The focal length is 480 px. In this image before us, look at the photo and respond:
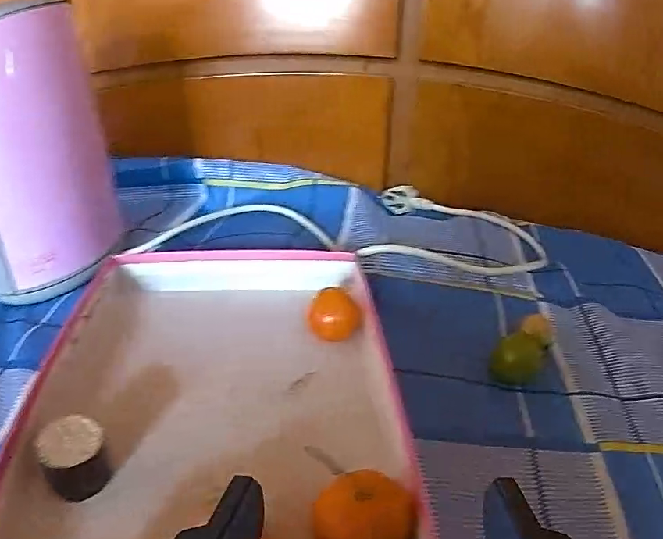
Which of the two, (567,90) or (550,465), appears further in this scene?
(567,90)

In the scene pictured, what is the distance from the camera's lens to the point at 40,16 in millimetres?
276

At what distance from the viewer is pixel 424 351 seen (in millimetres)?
304

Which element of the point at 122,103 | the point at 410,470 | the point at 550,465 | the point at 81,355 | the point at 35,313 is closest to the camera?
the point at 410,470

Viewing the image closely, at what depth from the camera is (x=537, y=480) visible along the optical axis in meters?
0.214

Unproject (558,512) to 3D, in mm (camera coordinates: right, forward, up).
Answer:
(113, 195, -117)

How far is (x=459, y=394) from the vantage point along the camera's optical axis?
0.271m

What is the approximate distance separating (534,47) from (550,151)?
0.119 meters

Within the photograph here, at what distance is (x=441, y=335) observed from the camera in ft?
1.046

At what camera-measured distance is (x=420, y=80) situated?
18.51 inches

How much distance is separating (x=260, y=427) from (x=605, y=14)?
20.07 inches

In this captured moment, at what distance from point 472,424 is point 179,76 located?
0.457m

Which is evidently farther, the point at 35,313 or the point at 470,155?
the point at 470,155

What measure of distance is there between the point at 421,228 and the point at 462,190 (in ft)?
0.317

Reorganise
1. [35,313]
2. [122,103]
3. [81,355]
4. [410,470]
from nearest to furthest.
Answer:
[410,470], [81,355], [35,313], [122,103]

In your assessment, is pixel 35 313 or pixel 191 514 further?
pixel 35 313

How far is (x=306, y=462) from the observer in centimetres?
21.9

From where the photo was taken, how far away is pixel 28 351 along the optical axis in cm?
28.8

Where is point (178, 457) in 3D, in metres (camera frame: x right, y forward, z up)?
(-0.078, 0.216, -0.090)

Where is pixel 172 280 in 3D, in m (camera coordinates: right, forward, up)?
(-0.119, 0.349, -0.006)

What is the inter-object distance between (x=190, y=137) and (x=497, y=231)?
0.347 meters

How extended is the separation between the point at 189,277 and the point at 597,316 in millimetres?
327

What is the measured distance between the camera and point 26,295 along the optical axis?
0.339 meters
